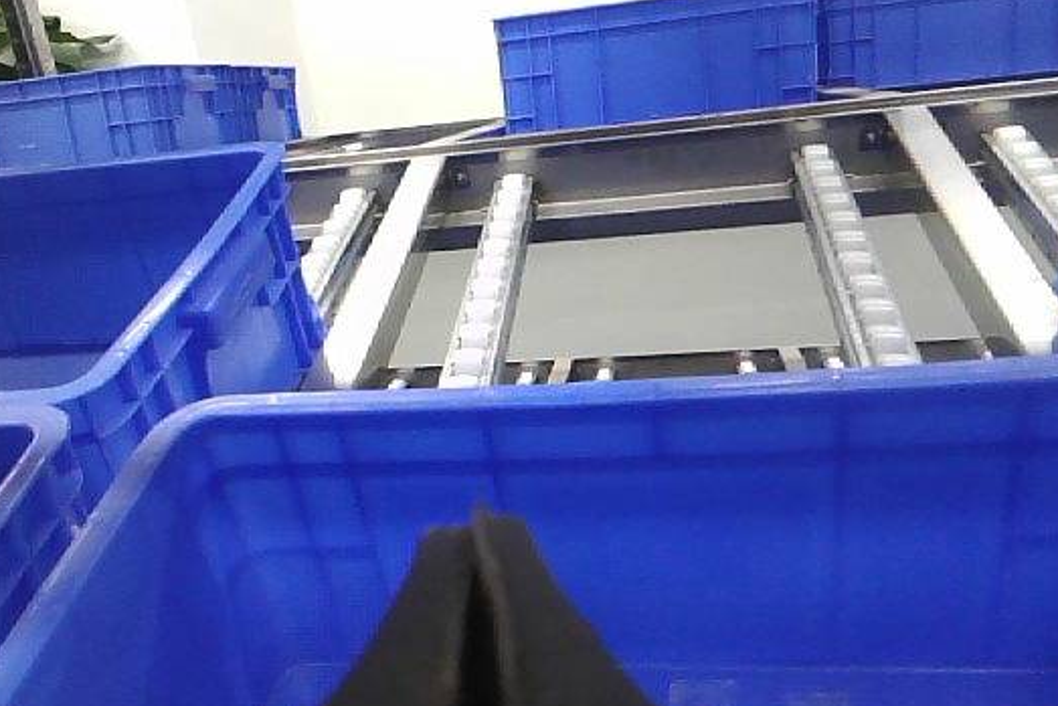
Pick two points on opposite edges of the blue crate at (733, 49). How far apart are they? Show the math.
Actual span ≈ 42.6 cm
Edge pixels: (503, 74), (816, 39)
Span in pixels = √((816 − 503)² + (74 − 39)²) = 315 px
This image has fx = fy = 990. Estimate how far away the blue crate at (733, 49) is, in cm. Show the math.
Distance = focal length × actual span ÷ span in pixels = 990 × 42.6 ÷ 315 = 133.9 cm
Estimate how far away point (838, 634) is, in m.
0.448
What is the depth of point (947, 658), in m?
0.447
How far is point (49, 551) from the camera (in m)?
0.429
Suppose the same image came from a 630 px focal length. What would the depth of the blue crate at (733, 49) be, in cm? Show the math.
Distance = focal length × actual span ÷ span in pixels = 630 × 42.6 ÷ 315 = 85.2 cm
